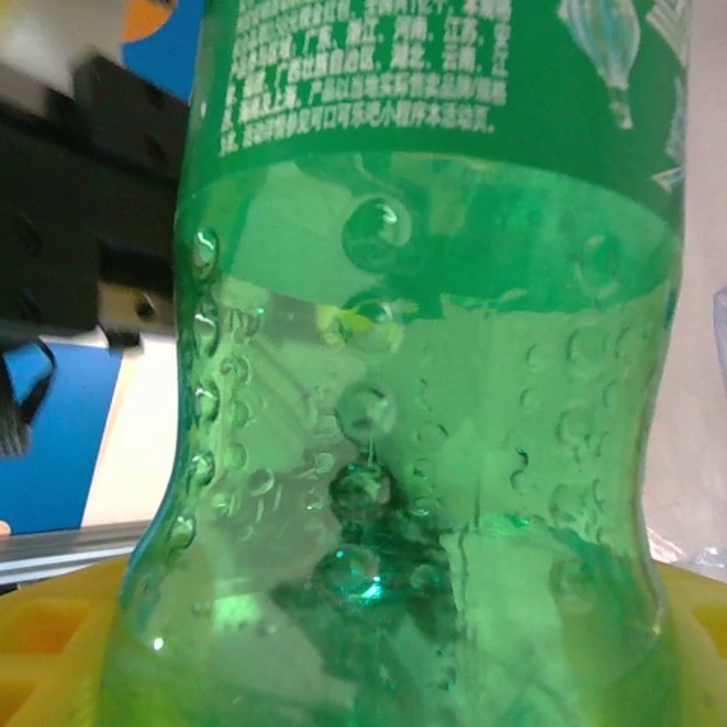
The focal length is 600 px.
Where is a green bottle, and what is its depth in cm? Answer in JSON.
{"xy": [430, 220], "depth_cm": 6.3}
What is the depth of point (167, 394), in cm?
66.2
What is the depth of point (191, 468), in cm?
7.2
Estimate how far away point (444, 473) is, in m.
0.064
